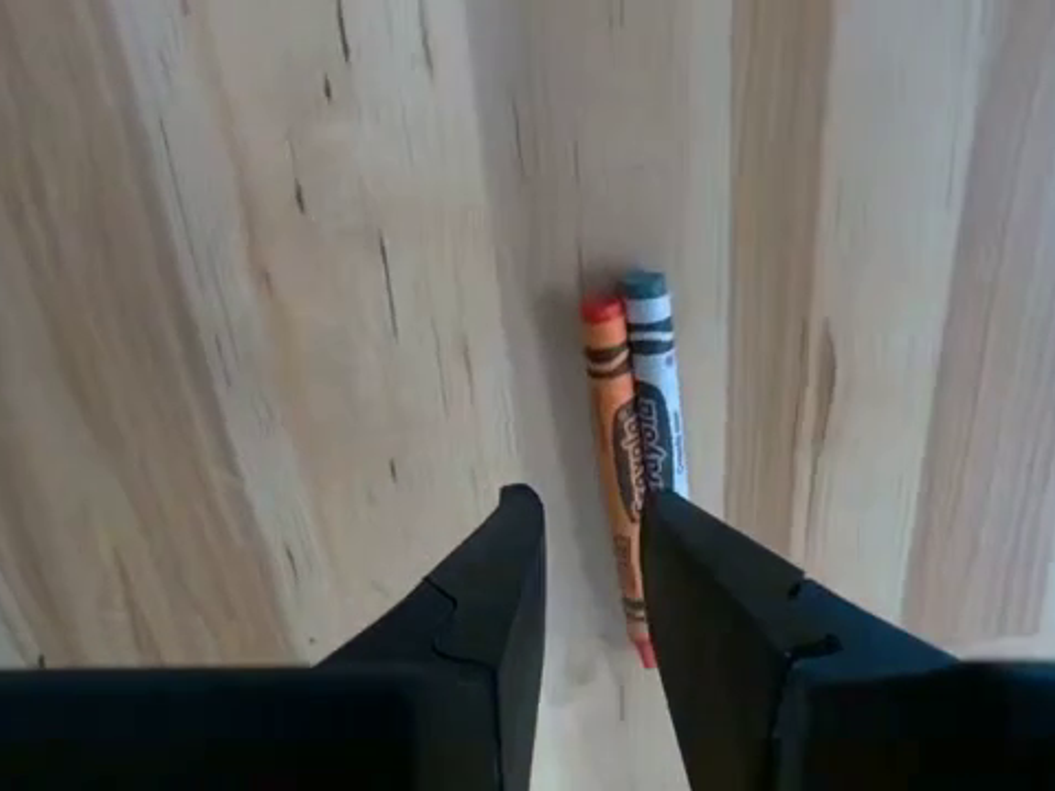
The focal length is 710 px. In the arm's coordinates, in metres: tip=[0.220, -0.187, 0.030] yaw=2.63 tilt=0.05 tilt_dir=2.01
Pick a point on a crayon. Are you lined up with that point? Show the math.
Crayon: at (605, 337)
Going straight down, the gripper lands at: (577, 410)
Error right in the picture ≈ 0.004 m
Error up in the picture ≈ 0.018 m
Picture right, in the arm's axes = (cos(yaw), sin(yaw)) = (cos(2.63), sin(2.63)) = (-0.872, 0.490)
Picture up, in the arm's axes = (-sin(yaw), cos(yaw)) = (-0.490, -0.872)
Move = error right · picture right + error up · picture up = 0.004 · (-0.872, 0.490) + 0.018 · (-0.490, -0.872) = (-0.012, -0.014) m
Target = tip + move = (0.220, -0.187) + (-0.012, -0.014) = (0.208, -0.201) m
Length of the move = √((-0.012)² + (-0.014)²) = 0.018 m
Lined up (within 0.02 m)? 0.018 < 0.02, so yes
